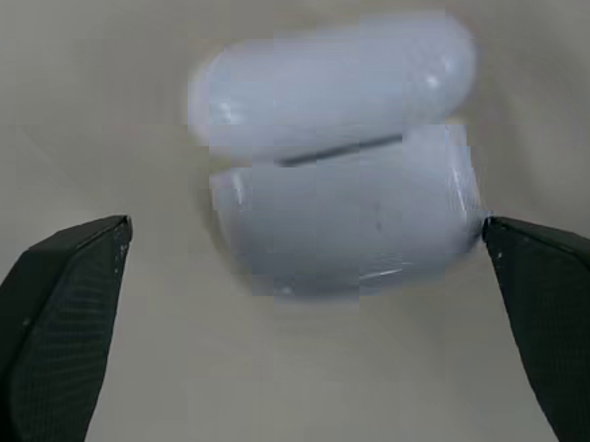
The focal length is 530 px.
Prompt: How far away from the viewer does point column 436, row 32 sit (centimetres)?
Response: 10

Prompt: How far away from the viewer does point column 11, row 330 sit (centimetres)?
Response: 6

Prompt: How much distance separates the camera from the white case at pixel column 341, row 156 (centimetres)?
Response: 9

Prompt: Give me the depth of point column 295, row 56. Give it in centimetres.
Response: 10

Prompt: Where along the depth axis is point column 282, row 181, counting from the camera (centimetres)?
Response: 10

Prompt: How much distance separates the camera from point column 325, row 118 (centimetres)?
Response: 10

